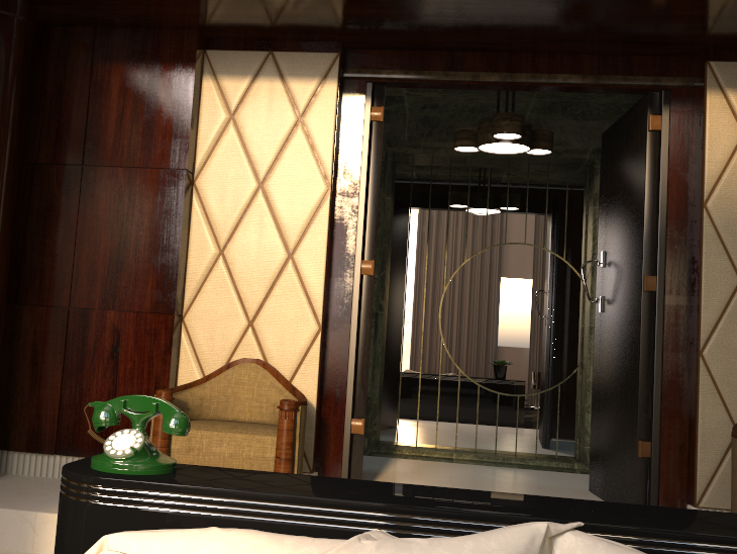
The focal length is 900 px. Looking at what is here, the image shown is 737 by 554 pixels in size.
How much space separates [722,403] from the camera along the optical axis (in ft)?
11.7

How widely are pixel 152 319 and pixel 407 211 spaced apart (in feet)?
7.76

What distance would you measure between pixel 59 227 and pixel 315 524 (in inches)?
105

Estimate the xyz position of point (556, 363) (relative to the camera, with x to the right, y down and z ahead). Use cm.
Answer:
(114, 52, 551)

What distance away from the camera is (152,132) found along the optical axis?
374 cm

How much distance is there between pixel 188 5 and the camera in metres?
3.50

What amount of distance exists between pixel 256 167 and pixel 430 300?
210 centimetres

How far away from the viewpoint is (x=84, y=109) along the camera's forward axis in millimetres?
3766

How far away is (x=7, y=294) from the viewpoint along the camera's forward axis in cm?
373

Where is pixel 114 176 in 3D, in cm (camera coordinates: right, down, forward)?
(-108, -43, 373)

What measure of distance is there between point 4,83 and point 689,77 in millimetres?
2797

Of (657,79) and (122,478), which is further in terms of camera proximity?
(657,79)

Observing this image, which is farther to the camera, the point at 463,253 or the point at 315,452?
the point at 463,253

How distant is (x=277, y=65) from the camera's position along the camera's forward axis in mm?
3826

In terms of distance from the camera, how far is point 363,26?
3.64 metres

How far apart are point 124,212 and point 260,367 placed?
2.87 ft

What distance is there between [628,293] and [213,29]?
83.8 inches

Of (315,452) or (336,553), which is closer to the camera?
(336,553)

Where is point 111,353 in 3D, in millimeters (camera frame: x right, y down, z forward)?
(-1068, 317, 3675)

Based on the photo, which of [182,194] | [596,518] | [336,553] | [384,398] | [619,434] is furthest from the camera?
[384,398]

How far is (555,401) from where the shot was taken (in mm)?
5496

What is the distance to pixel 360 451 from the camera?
12.6 ft

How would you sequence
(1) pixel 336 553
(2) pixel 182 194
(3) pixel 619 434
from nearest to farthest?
(1) pixel 336 553 → (2) pixel 182 194 → (3) pixel 619 434
